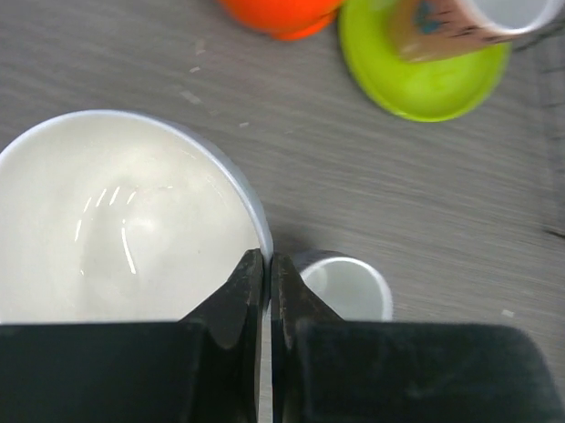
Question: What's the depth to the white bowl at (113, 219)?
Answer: around 18.1 cm

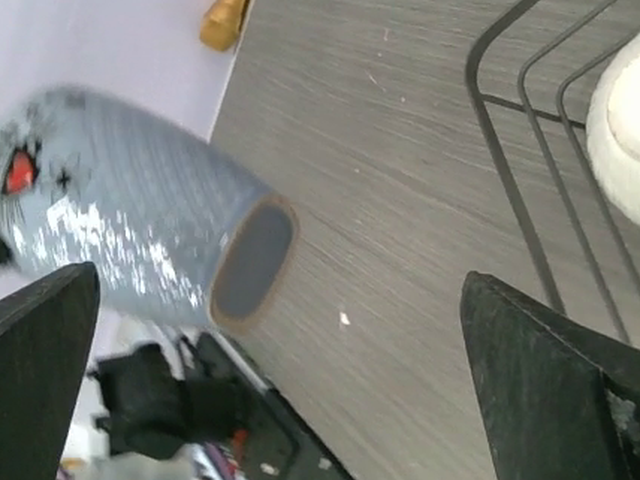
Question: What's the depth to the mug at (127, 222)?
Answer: around 17.7 cm

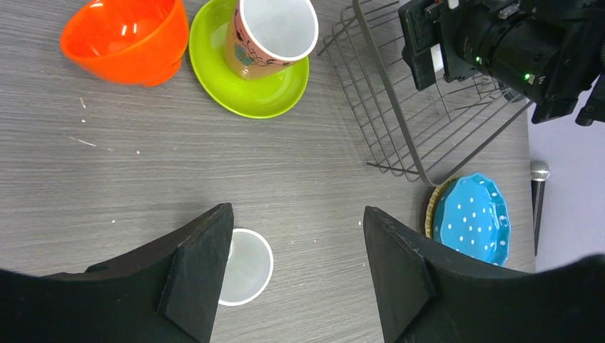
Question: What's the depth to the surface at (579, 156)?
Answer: around 67.4 cm

